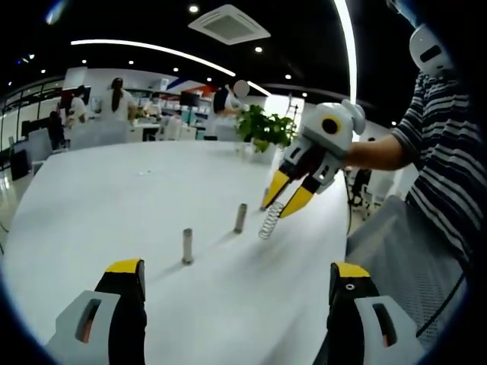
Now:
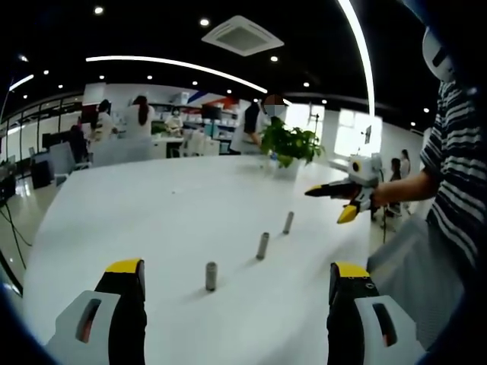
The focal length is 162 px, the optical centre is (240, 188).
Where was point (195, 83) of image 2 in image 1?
[176, 69]
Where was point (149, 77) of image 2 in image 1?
[131, 62]
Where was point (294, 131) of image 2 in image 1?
[273, 117]
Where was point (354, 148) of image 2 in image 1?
hidden
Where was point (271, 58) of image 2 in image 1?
[255, 49]
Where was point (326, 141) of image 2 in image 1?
hidden
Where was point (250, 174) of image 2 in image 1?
[226, 157]
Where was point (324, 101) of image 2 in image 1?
[304, 94]
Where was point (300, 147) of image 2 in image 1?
[277, 133]
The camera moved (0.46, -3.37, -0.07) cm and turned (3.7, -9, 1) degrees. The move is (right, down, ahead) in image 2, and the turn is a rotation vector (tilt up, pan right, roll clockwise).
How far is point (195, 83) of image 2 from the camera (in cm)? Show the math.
In image 1: (176, 69)
Lens distortion: too large to triangulate
Depth: about 456.1 cm
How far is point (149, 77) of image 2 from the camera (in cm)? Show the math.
In image 1: (131, 62)
Lens distortion: too large to triangulate
Depth: about 368.3 cm
